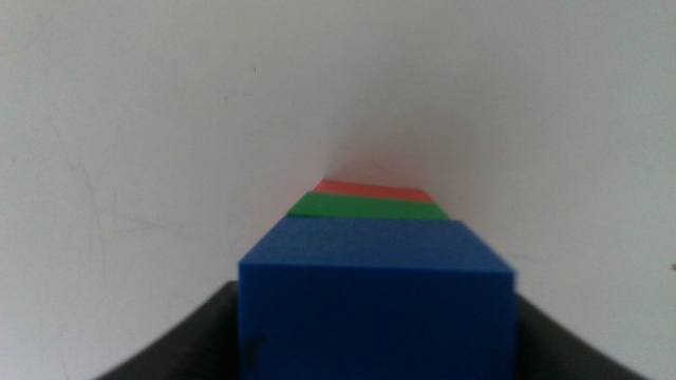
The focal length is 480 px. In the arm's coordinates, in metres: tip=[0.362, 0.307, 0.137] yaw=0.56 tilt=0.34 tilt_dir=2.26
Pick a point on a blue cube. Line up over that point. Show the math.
Blue cube: pixel (378, 296)
Where the gripper would land: (360, 321)
Offset right in the picture ≈ 0.003 m
Offset up in the picture ≈ 0.012 m
Picture right, in the arm's axes = (cos(yaw), sin(yaw)) = (cos(0.56), sin(0.56)) = (0.847, 0.531)
Picture up, in the arm's axes = (-sin(yaw), cos(yaw)) = (-0.531, 0.847)
Move = offset right × picture right + offset up × picture up = 0.003 × (0.847, 0.531) + 0.012 × (-0.531, 0.847) = (-0.004, 0.012) m
Goal = tip + move = (0.362, 0.307) + (-0.004, 0.012) = (0.358, 0.319) m
Distance to move = √((-0.004)² + 0.012²) = 0.013 m
Lined up to begin with (within 0.02 m)? 0.013 < 0.02, so yes
